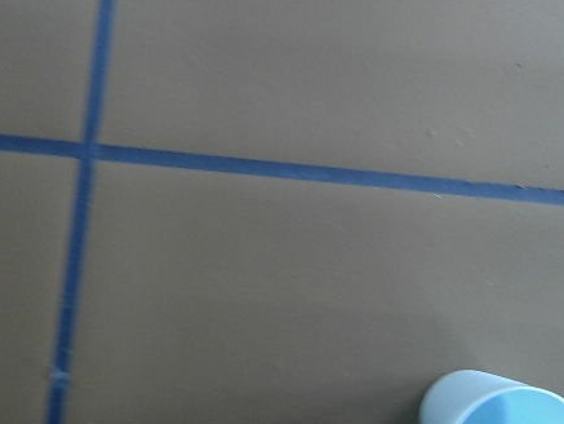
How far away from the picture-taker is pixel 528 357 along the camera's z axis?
1.205 feet

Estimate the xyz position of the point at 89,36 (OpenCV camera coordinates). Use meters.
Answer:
(-0.117, -0.107, 0.373)

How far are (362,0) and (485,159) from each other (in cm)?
12.7

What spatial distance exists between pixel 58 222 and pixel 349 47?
0.207m

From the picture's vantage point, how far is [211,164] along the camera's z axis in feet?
1.214

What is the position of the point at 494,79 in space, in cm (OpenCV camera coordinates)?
(13.5, -8.4, 37.6)

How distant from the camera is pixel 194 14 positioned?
0.375m

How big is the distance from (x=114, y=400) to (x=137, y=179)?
0.433ft

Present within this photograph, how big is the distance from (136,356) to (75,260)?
0.222ft

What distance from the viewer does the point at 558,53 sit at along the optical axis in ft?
1.239

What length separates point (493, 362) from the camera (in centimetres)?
36.7

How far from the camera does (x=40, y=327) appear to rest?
14.27 inches

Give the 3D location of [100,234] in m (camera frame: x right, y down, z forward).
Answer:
(-0.109, 0.014, 0.366)

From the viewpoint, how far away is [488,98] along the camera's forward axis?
1.232 feet

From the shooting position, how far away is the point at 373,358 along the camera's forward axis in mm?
366

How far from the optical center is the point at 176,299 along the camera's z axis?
1.198 ft

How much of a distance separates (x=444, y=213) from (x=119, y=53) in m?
0.223
